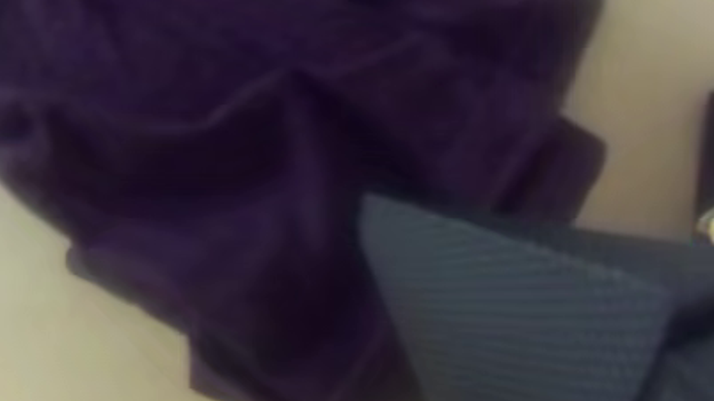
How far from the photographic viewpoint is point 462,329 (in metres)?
0.084

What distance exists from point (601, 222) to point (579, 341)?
0.241 metres

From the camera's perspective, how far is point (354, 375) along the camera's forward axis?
16.6cm

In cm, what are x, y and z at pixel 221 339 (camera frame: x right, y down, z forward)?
(-3.5, 3.9, 16.4)

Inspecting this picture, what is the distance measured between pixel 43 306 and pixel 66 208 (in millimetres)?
79

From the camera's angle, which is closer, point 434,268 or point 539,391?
point 539,391

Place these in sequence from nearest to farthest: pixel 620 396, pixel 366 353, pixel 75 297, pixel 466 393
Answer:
pixel 620 396 → pixel 466 393 → pixel 366 353 → pixel 75 297

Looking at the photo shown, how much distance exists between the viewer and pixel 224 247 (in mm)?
166

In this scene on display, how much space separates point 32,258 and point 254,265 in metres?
0.121

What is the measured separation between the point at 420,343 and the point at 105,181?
0.117 m

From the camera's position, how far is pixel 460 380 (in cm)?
8.5

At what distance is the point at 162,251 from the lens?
169 millimetres

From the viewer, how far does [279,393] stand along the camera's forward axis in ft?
0.534

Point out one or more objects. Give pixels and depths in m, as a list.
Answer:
- loosely crumpled shirt (180, 7): 0.178 m

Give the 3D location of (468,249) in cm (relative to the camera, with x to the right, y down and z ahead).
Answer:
(1.5, 0.7, 8.0)

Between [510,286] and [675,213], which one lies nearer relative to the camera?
[510,286]

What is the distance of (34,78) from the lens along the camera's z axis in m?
0.172

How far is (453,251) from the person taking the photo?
0.275 ft
